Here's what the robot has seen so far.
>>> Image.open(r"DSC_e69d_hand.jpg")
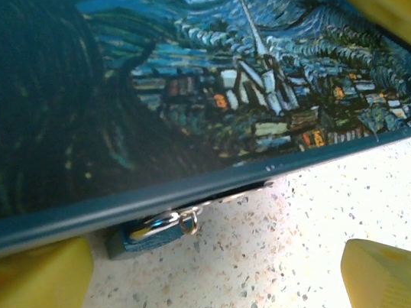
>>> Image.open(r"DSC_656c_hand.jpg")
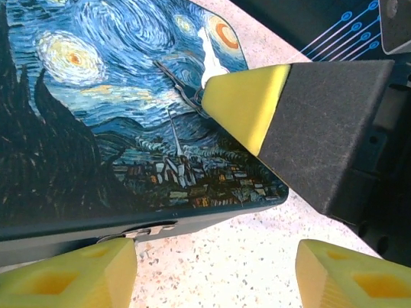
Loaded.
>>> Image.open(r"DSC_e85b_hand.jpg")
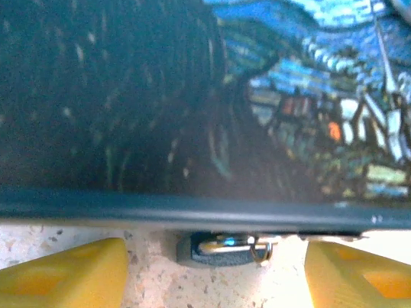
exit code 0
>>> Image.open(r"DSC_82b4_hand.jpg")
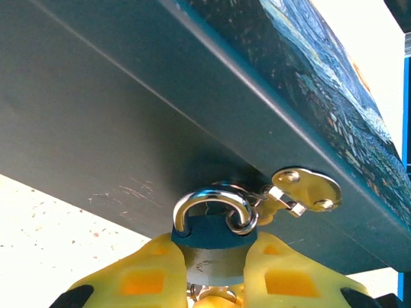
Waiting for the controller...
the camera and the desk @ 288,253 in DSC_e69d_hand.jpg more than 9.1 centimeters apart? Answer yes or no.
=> yes
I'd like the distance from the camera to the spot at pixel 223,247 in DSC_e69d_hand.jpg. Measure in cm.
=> 12.6
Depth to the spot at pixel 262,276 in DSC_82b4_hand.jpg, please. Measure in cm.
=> 6.8
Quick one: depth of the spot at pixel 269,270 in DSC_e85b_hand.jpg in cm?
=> 11.6
